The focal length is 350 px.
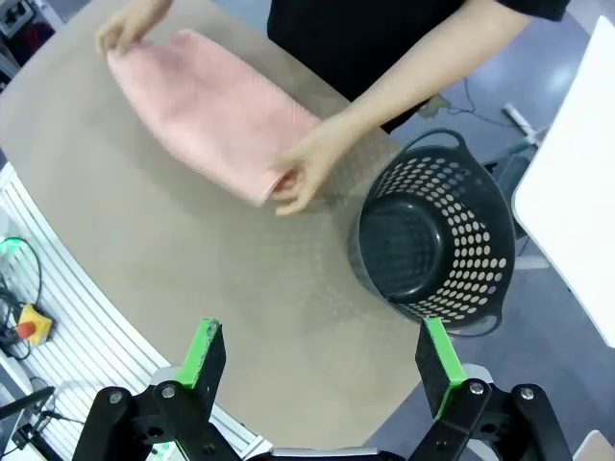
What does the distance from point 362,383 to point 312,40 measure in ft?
2.174

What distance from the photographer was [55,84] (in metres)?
0.617

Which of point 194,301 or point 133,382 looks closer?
point 194,301

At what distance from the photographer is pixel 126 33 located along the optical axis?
47.2cm

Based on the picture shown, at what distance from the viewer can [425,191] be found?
59.3 cm

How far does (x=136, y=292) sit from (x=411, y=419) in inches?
59.80

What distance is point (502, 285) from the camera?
456 millimetres

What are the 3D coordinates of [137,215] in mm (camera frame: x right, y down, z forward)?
(-323, -40, 606)

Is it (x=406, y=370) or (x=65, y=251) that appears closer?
(x=406, y=370)

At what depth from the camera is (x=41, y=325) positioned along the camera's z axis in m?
0.637

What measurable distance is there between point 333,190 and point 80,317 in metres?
0.665

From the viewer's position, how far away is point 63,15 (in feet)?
5.113

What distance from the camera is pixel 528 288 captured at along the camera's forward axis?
165.8 cm

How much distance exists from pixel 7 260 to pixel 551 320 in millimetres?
2468

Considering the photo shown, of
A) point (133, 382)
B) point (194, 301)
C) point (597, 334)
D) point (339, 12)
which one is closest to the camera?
point (339, 12)

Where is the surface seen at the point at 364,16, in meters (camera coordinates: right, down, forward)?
(0.091, -0.355, 0.482)

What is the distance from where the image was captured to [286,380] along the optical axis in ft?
1.959

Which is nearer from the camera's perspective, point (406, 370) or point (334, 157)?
point (334, 157)

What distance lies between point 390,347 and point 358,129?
1.299ft

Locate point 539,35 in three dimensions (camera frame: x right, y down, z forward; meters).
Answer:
(1.756, -1.533, 1.907)

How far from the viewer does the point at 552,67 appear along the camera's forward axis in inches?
74.18

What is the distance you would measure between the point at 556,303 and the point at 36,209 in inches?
95.29

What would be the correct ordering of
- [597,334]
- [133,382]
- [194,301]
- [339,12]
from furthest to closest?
[597,334] → [133,382] → [194,301] → [339,12]
